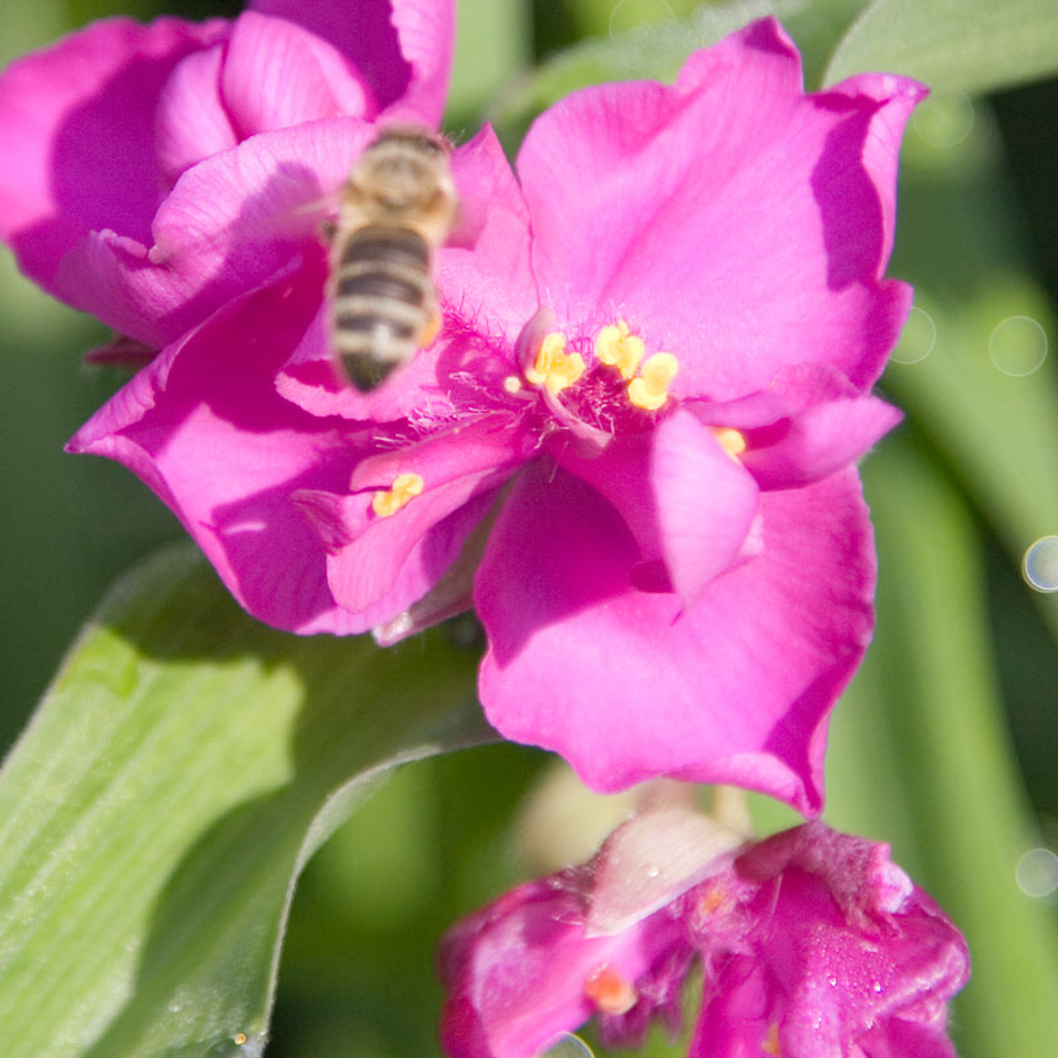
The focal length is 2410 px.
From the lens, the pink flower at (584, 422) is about 11.1 cm away.
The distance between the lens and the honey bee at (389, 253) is 10.3 cm.
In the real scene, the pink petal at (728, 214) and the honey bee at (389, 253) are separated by 1.8 cm, point to point.
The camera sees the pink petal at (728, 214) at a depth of 11.2 cm.
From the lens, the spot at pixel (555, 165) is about 11.2 cm away.
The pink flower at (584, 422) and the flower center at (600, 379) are 0.3 cm apart.
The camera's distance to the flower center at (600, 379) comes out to 11.3 cm.
